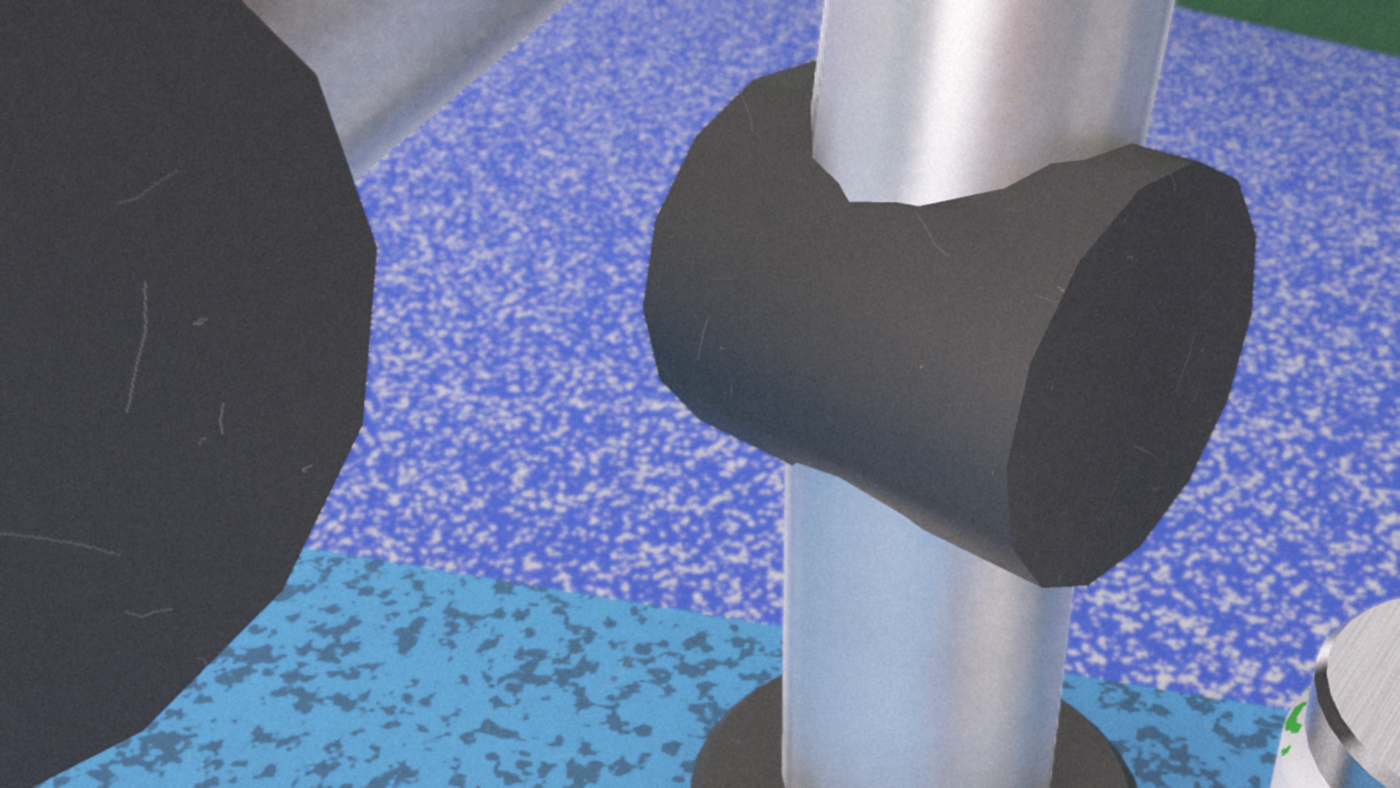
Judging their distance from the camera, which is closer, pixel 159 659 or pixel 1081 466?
pixel 159 659

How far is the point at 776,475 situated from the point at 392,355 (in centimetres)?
66.2

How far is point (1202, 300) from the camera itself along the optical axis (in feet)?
1.085

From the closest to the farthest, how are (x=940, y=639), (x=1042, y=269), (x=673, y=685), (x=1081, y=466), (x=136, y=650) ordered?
(x=136, y=650), (x=1042, y=269), (x=1081, y=466), (x=940, y=639), (x=673, y=685)

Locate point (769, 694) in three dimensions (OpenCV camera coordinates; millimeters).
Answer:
(21, 89, 457)

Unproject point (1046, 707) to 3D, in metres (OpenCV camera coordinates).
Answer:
(0.086, 0.078, 0.383)

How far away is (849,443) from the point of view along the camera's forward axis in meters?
0.327

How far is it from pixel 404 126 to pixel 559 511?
174.2 centimetres

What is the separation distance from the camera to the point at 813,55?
361.3 cm

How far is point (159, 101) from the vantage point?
0.147 metres

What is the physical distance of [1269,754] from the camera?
48.1 centimetres

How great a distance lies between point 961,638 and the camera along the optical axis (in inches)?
13.99

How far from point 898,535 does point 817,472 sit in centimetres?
2.4

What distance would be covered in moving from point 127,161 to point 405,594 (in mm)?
431

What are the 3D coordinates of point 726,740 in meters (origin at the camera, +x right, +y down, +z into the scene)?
(0.008, 0.099, 0.440)

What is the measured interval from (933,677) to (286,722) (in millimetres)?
240

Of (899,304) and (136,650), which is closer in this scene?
(136,650)

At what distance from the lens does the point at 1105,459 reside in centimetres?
32.3

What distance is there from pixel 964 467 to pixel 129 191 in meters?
0.191

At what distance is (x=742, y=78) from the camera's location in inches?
136.55

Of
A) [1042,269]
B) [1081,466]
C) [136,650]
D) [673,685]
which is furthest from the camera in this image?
[673,685]

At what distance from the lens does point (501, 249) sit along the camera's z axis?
8.694 feet
